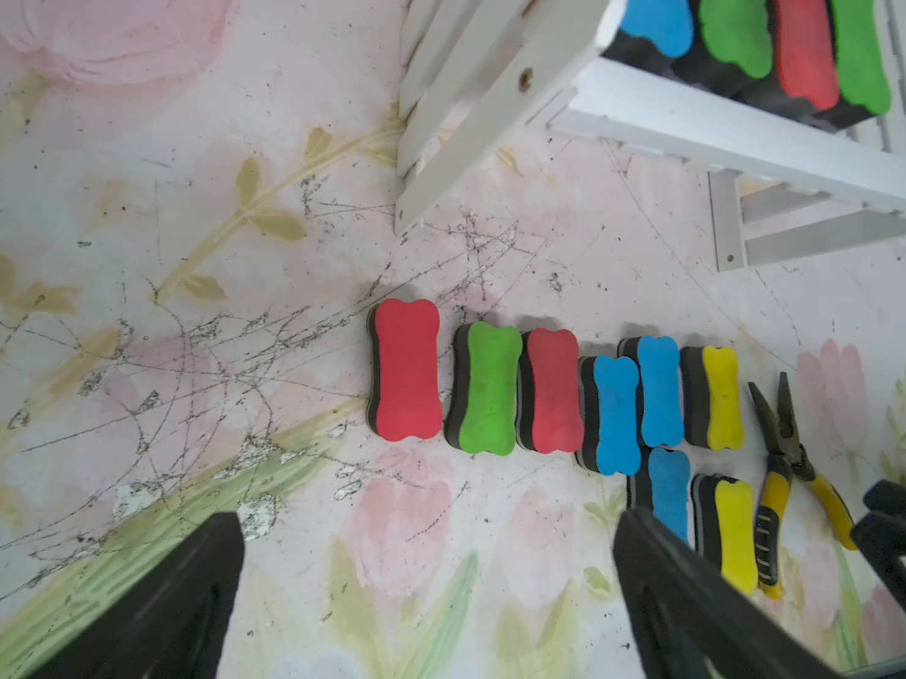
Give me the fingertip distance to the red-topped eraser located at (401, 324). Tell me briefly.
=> Around 13.8cm to the red-topped eraser located at (401, 324).
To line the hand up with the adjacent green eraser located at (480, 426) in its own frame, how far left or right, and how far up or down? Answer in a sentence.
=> Move 2.9cm to the right and 7.8cm down.
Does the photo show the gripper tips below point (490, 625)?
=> No.
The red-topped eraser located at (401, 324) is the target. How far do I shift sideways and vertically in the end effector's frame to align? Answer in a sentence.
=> Shift 1.5cm to the left and 2.5cm down.
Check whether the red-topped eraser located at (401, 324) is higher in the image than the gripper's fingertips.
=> Yes.
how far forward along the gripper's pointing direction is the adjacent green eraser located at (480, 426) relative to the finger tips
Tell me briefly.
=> About 11.7cm along the axis.
